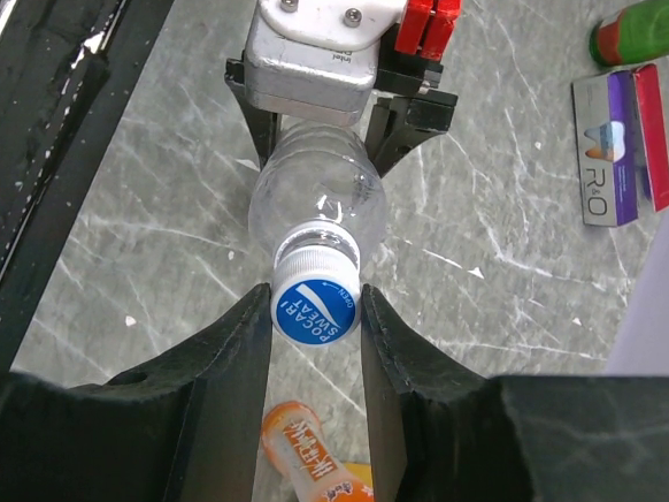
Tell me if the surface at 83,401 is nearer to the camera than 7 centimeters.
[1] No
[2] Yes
2

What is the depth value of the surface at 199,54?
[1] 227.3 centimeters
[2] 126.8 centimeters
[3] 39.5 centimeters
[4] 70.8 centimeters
3

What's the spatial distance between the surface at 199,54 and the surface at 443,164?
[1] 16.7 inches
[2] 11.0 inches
2

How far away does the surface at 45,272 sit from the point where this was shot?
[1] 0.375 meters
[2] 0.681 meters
1

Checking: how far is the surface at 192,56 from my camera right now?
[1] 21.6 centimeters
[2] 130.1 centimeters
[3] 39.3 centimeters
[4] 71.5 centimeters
3

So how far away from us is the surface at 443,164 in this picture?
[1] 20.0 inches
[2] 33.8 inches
1

